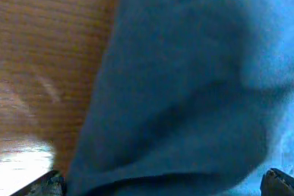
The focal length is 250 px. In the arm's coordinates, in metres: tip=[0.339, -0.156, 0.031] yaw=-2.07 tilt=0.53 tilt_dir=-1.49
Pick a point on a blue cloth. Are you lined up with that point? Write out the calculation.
Blue cloth: pixel (224, 88)
Going straight down, the gripper lands at: (137, 154)
Error right in the picture ~ 0.052 m
Error up in the picture ~ 0.030 m
Picture right, in the arm's axes = (cos(yaw), sin(yaw)) = (cos(-2.07), sin(-2.07)) = (-0.479, -0.878)
Picture up, in the arm's axes = (-sin(yaw), cos(yaw)) = (0.878, -0.479)
Move = error right * picture right + error up * picture up = 0.052 * (-0.479, -0.878) + 0.030 * (0.878, -0.479) = (0.001, -0.060) m
New position = tip + move = (0.339, -0.156) + (0.001, -0.060) = (0.340, -0.216) m
Length of the move = sqrt(0.001**2 + (-0.060)**2) = 0.060 m
Lined up (within 0.02 m)? 0.060 >= 0.02, so no
